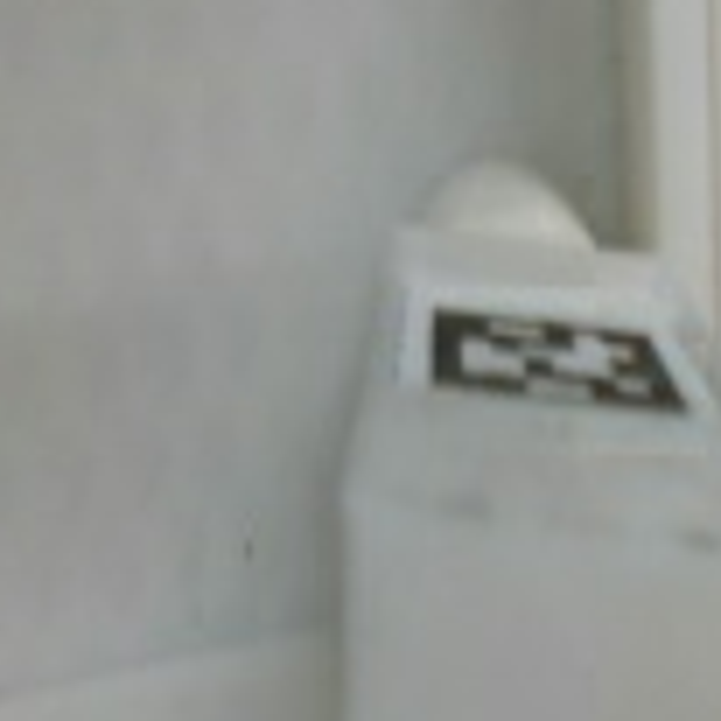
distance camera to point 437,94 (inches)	6.1
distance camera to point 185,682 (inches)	6.4
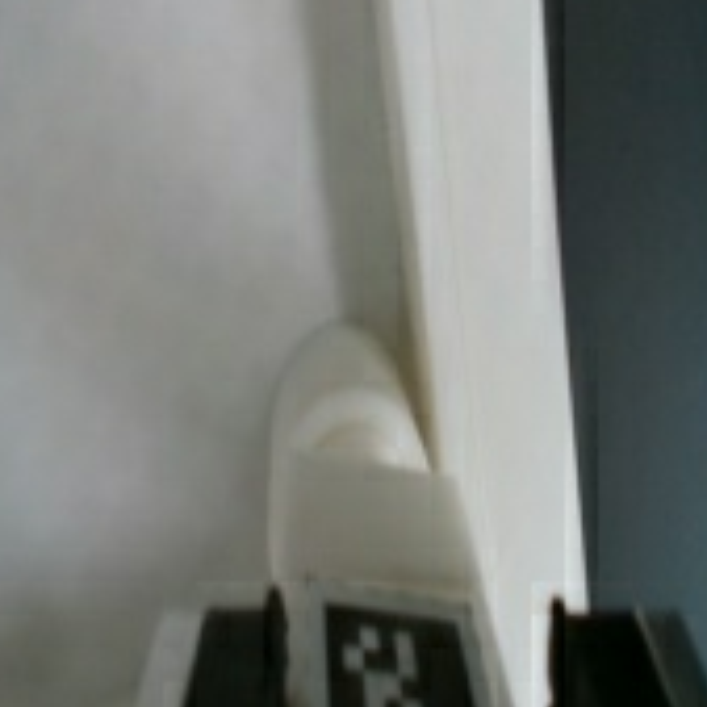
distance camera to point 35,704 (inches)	6.2
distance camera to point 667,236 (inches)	6.3
